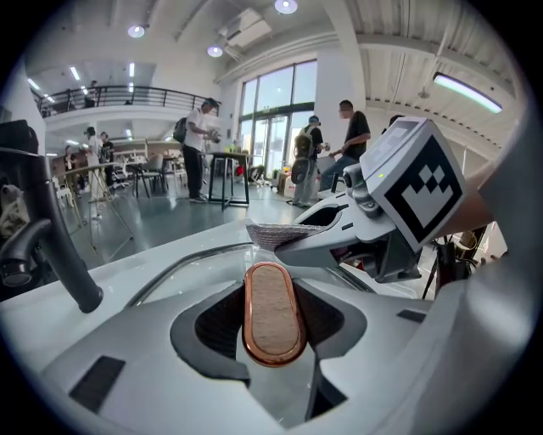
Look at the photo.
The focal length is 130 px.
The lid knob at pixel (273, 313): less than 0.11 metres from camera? Yes
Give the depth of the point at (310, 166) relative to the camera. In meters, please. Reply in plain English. The distance from the camera to the point at (310, 166) is 2.08 metres.
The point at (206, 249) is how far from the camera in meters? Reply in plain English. Measured from the camera, the point at (206, 249) is 0.21 metres away.
